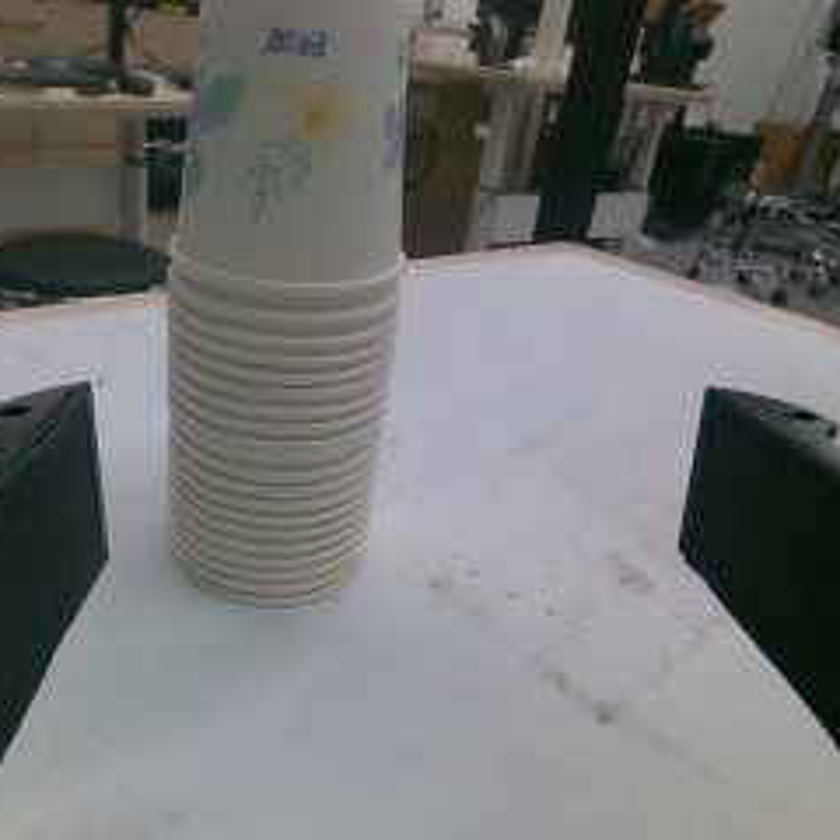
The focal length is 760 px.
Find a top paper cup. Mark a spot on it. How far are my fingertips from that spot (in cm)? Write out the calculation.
Where the fingertips would meet: pixel (390, 469), depth ~ 11.4 cm
Top paper cup: pixel (295, 134), depth ~ 18.7 cm
Ahead = object depth - fingertip depth = 18.7 - 11.4 = 7.3 cm
Right of the fingertips ~ -1.7 cm
Down from the fingertips ~ -7.8 cm
Distance = sqrt(ahead**2 + right**2 + down**2) = sqrt(7.3**2 + (-1.7)**2 + (-7.8)**2) = 10.8 cm
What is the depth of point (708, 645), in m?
0.257
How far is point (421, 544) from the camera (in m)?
0.292
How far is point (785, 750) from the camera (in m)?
0.220
